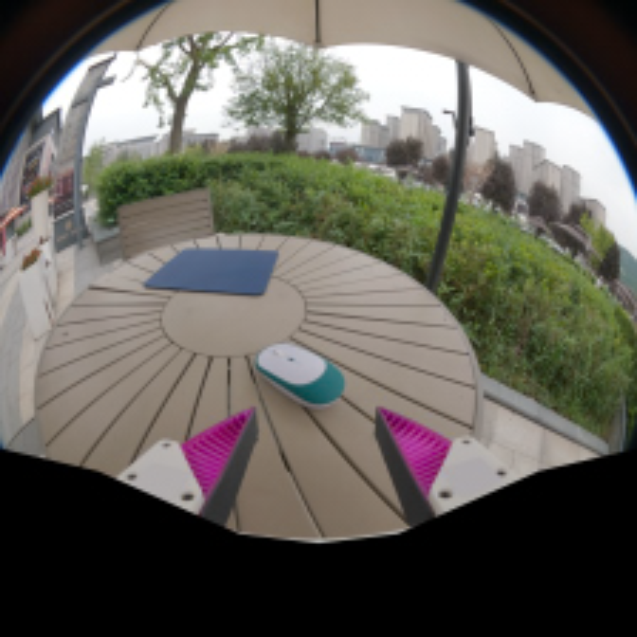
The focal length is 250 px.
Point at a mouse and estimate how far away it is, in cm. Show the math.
Position in the image: (302, 376)
Opposite edges: (286, 395), (313, 354)
Size in the image = √((313 − 286)² + (395 − 354)²) = 49 px
Real size ≈ 5.1 cm
Depth = focal length × real size / size in the image = 250 × 5.1 / 49 = 26.0 cm
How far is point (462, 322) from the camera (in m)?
1.434
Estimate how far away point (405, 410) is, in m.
0.248
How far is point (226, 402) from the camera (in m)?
0.233
